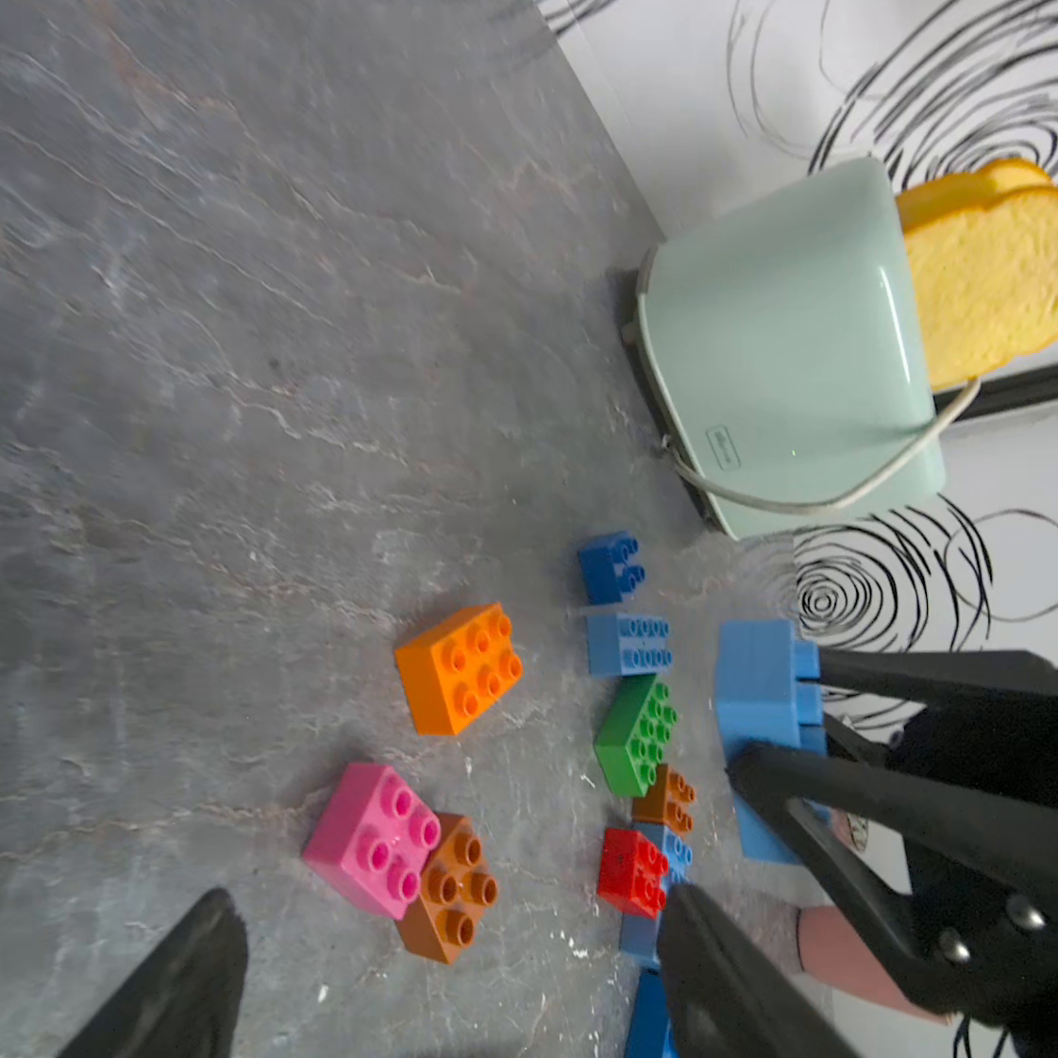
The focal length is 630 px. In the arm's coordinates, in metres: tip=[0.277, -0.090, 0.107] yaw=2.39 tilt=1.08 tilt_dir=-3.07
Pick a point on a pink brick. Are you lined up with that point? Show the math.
Pink brick: pixel (376, 834)
Going straight down, the gripper lands at: (130, 831)
Offset right in the picture ≈ 0.063 m
Offset up in the picture ≈ -0.006 m
Picture right, in the arm's axes = (cos(yaw), sin(yaw)) = (cos(2.39), sin(2.39)) = (-0.731, 0.683)
Picture up, in the arm's axes = (-sin(yaw), cos(yaw)) = (-0.683, -0.731)
Move = offset right × picture right + offset up × picture up = 0.063 × (-0.731, 0.683) + (-0.006) × (-0.683, -0.731) = (-0.042, 0.047) m
New position = tip + move = (0.277, -0.090) + (-0.042, 0.047) = (0.235, -0.043) m
Distance to move = √((-0.042)² + 0.047²) = 0.063 m
Lined up (within 0.02 m)? 0.063 ≥ 0.02, so no
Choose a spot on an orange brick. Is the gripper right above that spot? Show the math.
Orange brick: pixel (458, 665)
Going straight down, the gripper lands at: (130, 831)
Offset right in the picture ≈ 0.103 m
Offset up in the picture ≈ 0.042 m
Picture right, in the arm's axes = (cos(yaw), sin(yaw)) = (cos(2.39), sin(2.39)) = (-0.731, 0.683)
Picture up, in the arm's axes = (-sin(yaw), cos(yaw)) = (-0.683, -0.731)
Move = offset right × picture right + offset up × picture up = 0.103 × (-0.731, 0.683) + 0.042 × (-0.683, -0.731) = (-0.104, 0.040) m
New position = tip + move = (0.277, -0.090) + (-0.104, 0.040) = (0.173, -0.050) m
Distance to move = √((-0.104)² + 0.040²) = 0.111 m
Lined up (within 0.02 m)? 0.111 ≥ 0.02, so no
